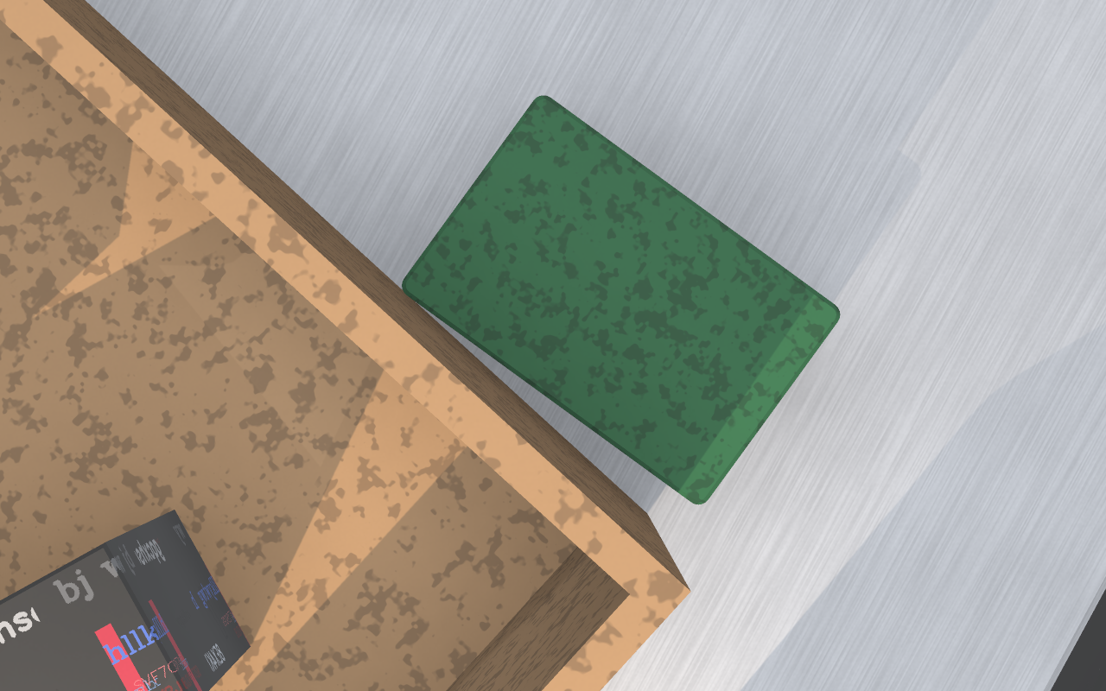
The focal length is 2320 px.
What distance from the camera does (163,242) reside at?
560 millimetres

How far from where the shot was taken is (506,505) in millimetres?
561

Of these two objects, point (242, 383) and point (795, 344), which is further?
point (242, 383)

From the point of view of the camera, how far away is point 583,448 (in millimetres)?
564

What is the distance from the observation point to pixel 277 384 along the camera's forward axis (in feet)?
1.838

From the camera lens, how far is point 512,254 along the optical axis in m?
0.525

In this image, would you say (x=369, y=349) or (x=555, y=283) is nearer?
(x=369, y=349)

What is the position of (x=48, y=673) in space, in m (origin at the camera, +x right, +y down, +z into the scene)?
(-0.102, 0.067, 0.471)

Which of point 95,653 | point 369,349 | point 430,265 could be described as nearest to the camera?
point 369,349

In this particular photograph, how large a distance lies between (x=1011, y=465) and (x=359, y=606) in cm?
16.2

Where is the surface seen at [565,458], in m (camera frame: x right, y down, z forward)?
(0.002, 0.022, 0.462)

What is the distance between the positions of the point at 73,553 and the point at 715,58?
7.72 inches

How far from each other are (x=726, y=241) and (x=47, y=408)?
0.169m

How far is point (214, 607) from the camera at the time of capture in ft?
1.781

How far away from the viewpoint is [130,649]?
0.471 meters

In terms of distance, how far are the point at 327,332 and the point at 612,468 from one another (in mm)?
77

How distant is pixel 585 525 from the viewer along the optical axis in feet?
1.291
